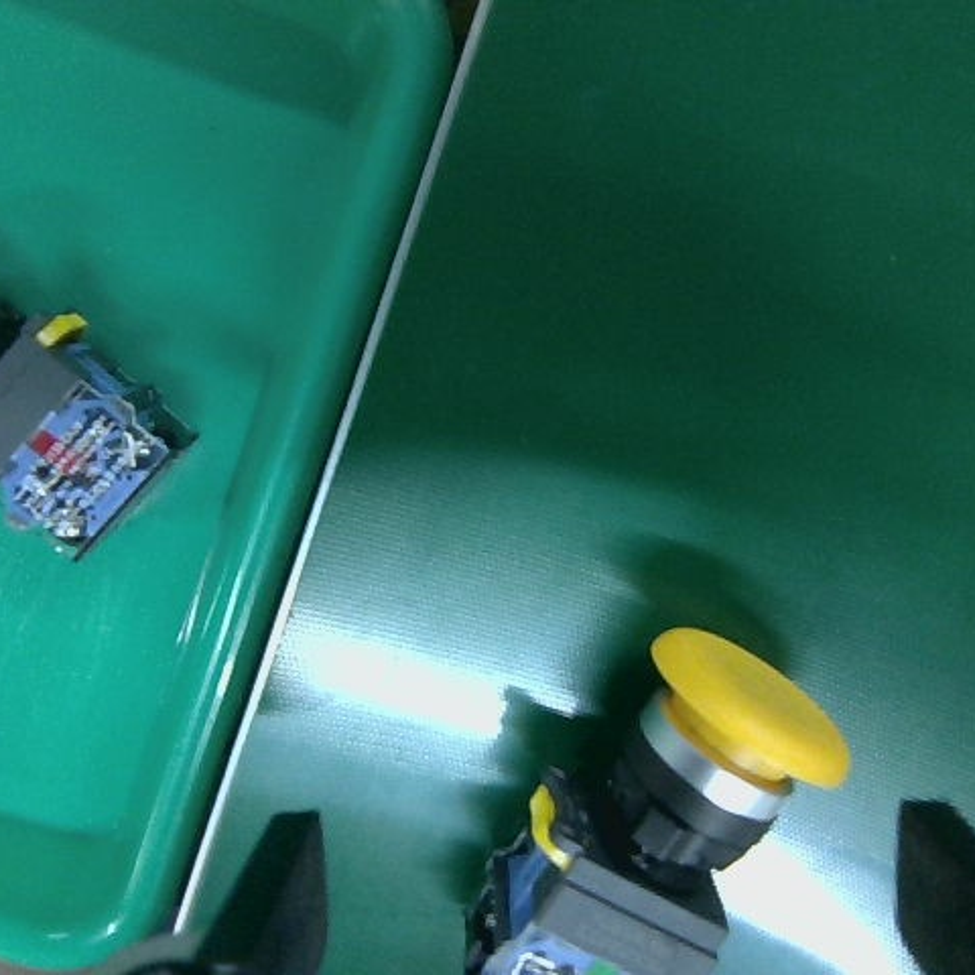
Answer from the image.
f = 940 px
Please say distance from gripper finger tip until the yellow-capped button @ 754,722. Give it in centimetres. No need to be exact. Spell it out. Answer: Three centimetres.
